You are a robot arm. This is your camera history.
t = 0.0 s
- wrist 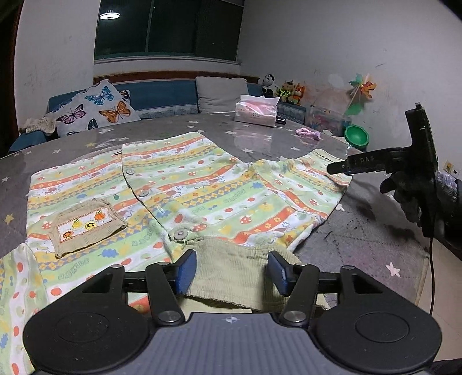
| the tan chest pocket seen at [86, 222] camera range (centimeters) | 19 |
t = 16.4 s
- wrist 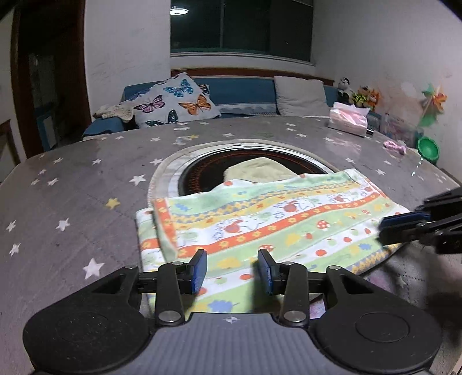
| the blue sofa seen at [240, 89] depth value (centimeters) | 176 |
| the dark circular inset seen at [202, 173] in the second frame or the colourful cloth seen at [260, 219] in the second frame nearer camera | colourful cloth |
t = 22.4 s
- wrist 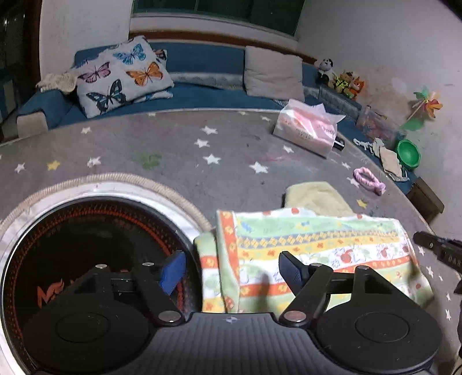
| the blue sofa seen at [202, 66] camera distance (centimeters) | 145 |
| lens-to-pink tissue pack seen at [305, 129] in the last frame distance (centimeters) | 38 |
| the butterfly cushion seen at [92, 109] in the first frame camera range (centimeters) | 114 |
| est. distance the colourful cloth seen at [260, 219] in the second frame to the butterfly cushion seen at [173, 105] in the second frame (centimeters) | 142 |
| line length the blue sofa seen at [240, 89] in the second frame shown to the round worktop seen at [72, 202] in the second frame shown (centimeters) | 186 |
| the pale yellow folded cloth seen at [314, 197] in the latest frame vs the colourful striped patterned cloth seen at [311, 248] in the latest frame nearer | colourful striped patterned cloth |
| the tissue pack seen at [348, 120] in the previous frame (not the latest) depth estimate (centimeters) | 53 |
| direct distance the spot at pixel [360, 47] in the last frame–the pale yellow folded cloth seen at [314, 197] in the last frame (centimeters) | 229 |
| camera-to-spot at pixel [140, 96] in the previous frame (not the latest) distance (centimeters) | 134 |
